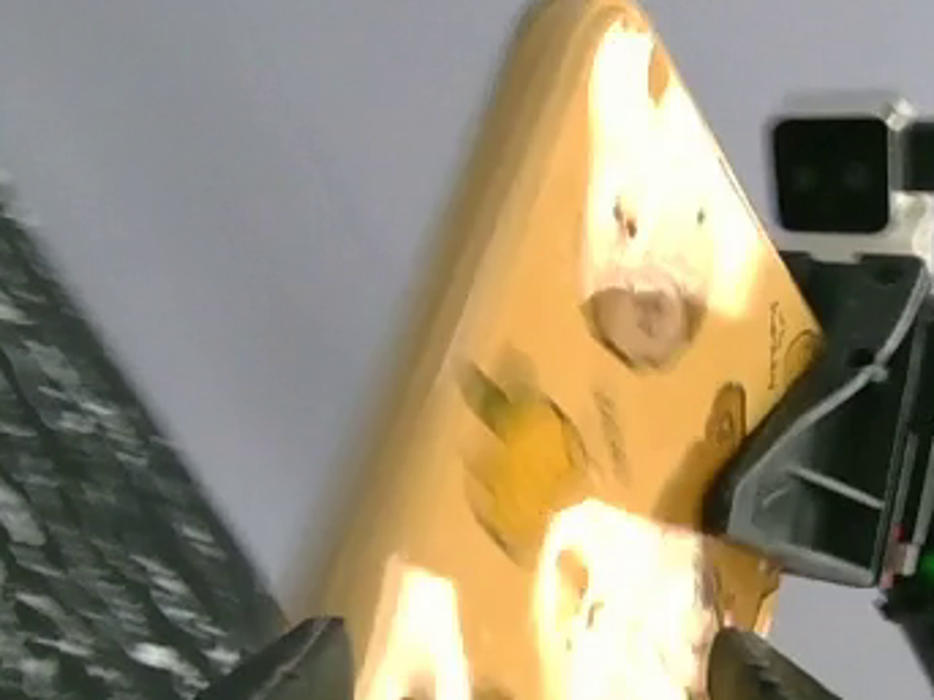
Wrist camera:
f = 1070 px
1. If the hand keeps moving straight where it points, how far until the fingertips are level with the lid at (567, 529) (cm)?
5.2
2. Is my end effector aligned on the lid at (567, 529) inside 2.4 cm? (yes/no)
no
